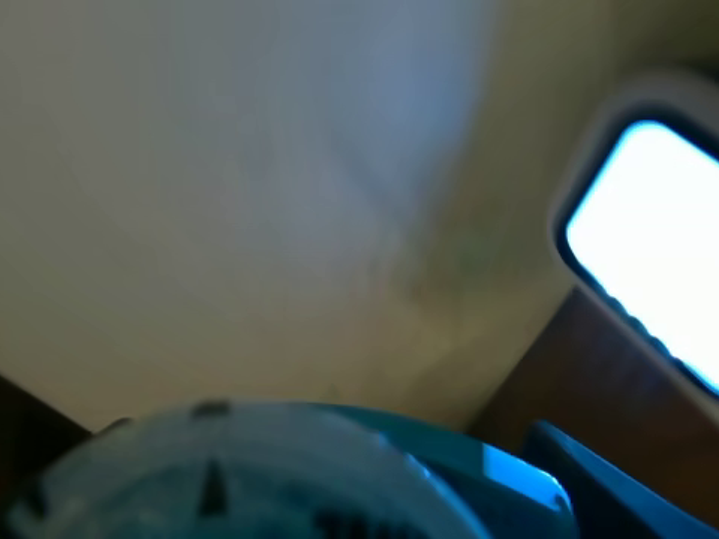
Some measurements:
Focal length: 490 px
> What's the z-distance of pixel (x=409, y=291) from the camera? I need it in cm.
30.9
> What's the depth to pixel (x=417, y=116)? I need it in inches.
7.8
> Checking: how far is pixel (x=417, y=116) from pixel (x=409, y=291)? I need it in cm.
13.5
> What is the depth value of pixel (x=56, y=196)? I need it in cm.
17.9
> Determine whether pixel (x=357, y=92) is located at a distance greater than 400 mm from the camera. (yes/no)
no
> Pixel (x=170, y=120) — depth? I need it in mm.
166
